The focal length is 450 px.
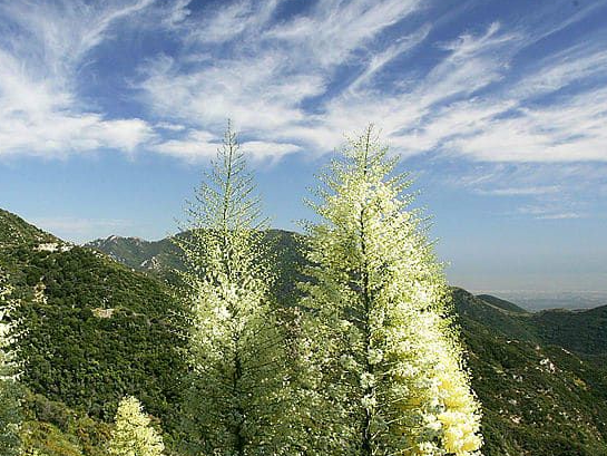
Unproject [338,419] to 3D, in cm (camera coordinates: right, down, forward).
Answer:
(47, 291, 694)

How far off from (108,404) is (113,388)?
1979mm

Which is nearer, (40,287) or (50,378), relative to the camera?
(50,378)

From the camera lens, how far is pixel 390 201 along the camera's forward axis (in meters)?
7.89

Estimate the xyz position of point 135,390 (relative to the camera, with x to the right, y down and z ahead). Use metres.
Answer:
(-14.92, 14.55, 37.31)

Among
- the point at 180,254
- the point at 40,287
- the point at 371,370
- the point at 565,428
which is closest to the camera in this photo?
the point at 371,370

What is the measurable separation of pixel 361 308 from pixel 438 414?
81.5 inches

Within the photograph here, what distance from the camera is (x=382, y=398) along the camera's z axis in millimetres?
7012

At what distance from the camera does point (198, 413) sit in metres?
7.55

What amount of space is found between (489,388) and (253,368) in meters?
76.6

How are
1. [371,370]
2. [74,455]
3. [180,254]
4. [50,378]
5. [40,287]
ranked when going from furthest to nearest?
[40,287] > [50,378] > [74,455] > [180,254] > [371,370]

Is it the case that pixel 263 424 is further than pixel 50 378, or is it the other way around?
pixel 50 378

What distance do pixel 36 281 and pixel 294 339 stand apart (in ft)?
164

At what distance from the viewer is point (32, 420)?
25.7m

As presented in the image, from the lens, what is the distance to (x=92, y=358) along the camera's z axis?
38.8 m

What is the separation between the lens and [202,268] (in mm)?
8634

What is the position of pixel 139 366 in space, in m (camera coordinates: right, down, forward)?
(-15.61, 13.27, 40.25)

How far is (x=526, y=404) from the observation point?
76563 mm

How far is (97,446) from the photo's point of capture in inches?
1129

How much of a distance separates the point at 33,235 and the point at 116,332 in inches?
1388

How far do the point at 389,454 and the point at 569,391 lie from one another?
305 feet

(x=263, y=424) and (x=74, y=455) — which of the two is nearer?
(x=263, y=424)

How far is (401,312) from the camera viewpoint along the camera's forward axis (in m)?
7.20
